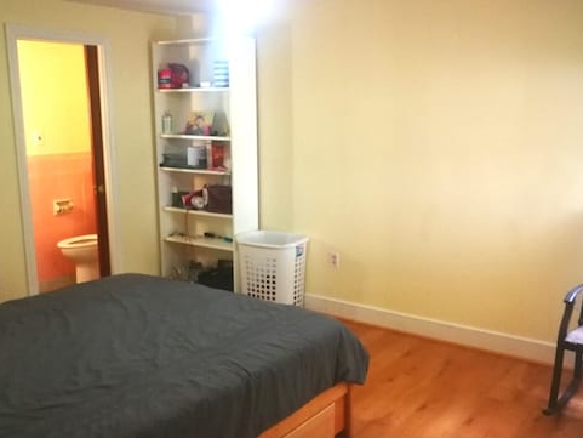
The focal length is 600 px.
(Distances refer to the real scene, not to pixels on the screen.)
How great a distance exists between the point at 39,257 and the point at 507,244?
376 cm

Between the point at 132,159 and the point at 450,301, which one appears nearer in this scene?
the point at 450,301

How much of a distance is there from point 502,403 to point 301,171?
2.12 m

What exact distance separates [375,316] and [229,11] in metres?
2.43

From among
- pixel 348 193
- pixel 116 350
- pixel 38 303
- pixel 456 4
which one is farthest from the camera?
pixel 348 193

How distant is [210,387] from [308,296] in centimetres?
247

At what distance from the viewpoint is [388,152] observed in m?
3.99

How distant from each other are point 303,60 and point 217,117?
83cm

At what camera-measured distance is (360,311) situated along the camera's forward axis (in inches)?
169

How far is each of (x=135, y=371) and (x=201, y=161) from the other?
2621 mm

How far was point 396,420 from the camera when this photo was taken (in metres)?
2.94

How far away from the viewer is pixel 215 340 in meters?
2.54

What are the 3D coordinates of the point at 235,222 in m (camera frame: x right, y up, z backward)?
(-0.41, -0.03, -4.49)

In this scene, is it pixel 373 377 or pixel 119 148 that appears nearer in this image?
pixel 373 377

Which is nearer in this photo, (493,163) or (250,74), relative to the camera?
(493,163)

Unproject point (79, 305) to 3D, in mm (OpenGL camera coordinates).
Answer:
(-1047, -425, -2988)

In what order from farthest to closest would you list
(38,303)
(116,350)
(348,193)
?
(348,193), (38,303), (116,350)

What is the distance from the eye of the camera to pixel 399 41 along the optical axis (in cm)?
383

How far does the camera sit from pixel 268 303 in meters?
2.96

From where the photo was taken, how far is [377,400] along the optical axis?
313cm

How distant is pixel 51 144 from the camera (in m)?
5.13

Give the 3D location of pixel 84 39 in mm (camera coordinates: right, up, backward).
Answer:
(-1448, 1254, -4229)

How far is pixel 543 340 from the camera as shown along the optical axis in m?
3.55
